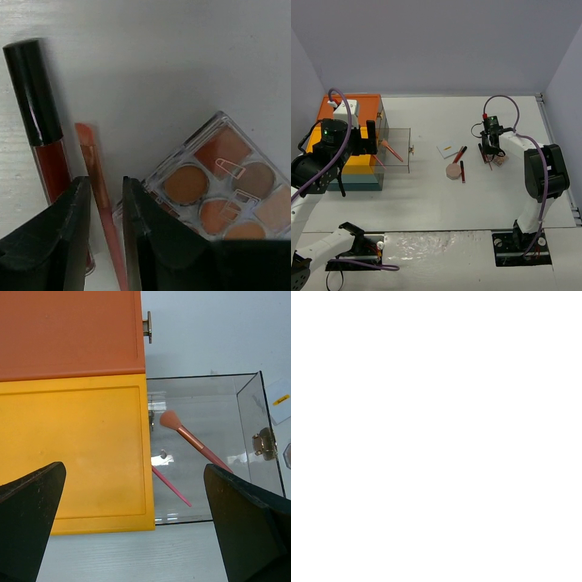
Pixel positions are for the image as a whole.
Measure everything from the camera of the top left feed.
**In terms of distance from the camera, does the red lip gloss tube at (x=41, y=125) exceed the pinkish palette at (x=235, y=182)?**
No

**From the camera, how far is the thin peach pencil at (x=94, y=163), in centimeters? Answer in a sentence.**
The range from the camera to the thin peach pencil at (x=94, y=163) is 15.4 cm.

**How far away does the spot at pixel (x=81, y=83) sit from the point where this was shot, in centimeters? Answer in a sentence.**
The estimated depth of the spot at pixel (x=81, y=83) from the camera is 14.2 cm.

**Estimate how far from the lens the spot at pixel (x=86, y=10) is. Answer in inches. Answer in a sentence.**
Looking through the camera, the spot at pixel (x=86, y=10) is about 5.2 in away.

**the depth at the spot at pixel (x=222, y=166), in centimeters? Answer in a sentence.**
Along the camera's viewing axis, the spot at pixel (x=222, y=166) is 15.9 cm out.

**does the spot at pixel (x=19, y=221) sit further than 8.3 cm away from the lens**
Yes

